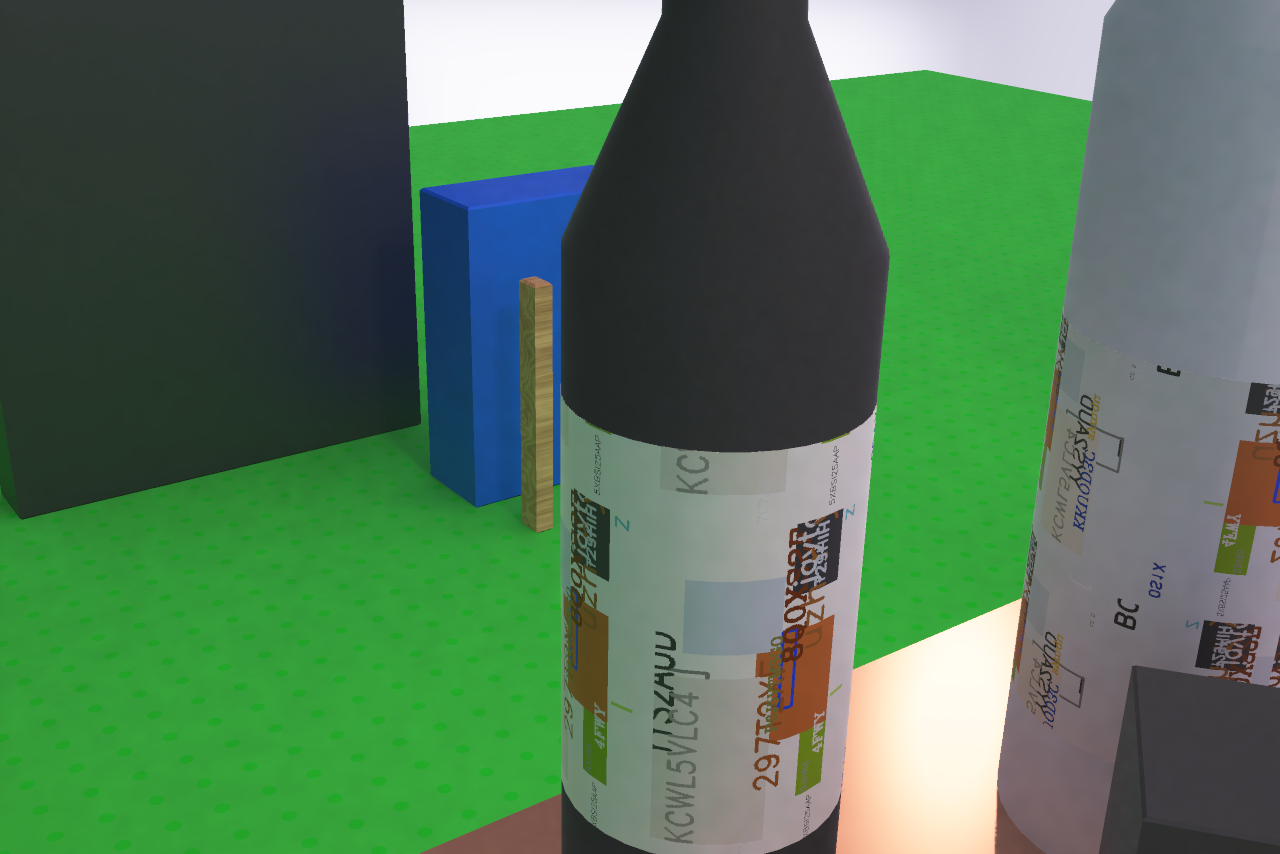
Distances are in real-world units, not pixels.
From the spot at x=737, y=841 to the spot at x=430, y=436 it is 81 in.
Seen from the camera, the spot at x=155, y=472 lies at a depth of 92 in.
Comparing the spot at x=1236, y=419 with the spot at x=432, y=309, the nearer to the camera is the spot at x=1236, y=419.
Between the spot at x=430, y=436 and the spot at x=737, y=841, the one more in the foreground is the spot at x=737, y=841.
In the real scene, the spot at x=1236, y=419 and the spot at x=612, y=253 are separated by 6 in, point to point.
